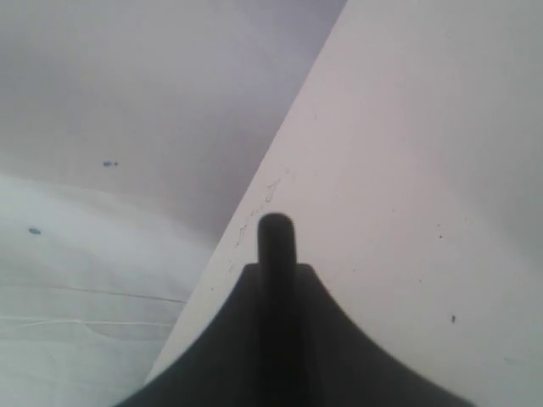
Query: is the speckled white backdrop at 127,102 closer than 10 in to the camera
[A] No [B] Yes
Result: A
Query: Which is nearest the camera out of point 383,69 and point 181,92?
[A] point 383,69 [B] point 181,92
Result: A
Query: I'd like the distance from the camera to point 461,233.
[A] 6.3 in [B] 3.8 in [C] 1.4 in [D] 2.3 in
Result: A
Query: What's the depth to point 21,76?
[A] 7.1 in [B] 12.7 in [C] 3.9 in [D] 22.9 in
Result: B
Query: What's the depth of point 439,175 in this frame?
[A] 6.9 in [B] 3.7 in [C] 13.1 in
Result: A
